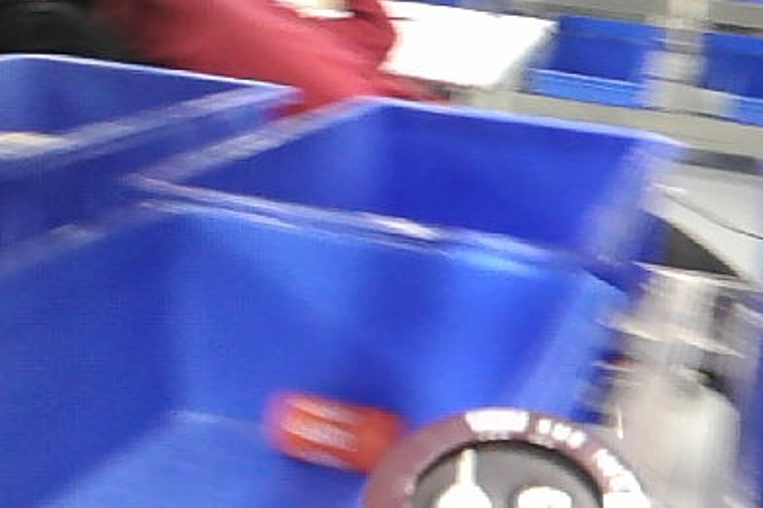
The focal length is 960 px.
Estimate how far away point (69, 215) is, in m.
0.73
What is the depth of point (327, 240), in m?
0.62
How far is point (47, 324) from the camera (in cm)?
53.6
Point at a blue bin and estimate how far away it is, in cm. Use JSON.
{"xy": [51, 415], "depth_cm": 55.1}
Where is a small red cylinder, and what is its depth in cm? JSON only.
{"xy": [333, 429], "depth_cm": 62.8}
